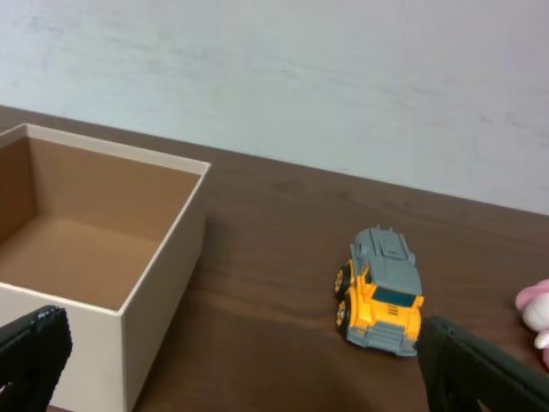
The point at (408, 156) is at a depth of 60.4 cm.
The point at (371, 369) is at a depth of 30.3 cm.
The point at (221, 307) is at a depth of 32.3 cm.
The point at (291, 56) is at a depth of 53.8 cm.
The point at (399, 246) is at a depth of 34.0 cm.
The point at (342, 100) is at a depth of 56.5 cm.
